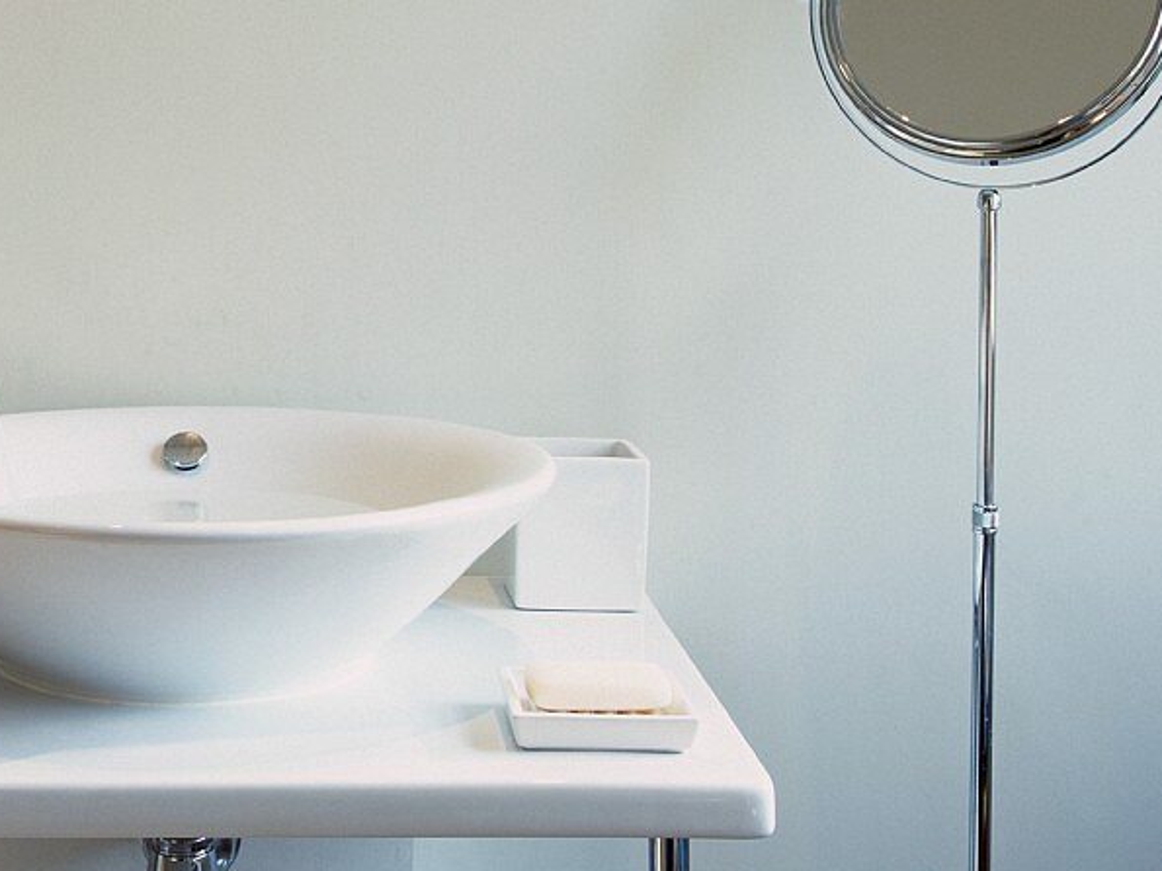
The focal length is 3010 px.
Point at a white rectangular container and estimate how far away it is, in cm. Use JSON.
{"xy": [584, 532], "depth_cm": 182.7}
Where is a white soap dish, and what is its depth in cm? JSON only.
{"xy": [598, 725], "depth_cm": 160.1}
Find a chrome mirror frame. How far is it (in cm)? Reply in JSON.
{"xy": [1053, 137], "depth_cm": 186.9}
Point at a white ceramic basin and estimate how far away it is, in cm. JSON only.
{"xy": [178, 541], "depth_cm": 152.6}
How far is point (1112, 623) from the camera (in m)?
2.001
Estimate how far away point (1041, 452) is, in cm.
199.2
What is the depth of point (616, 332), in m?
1.969
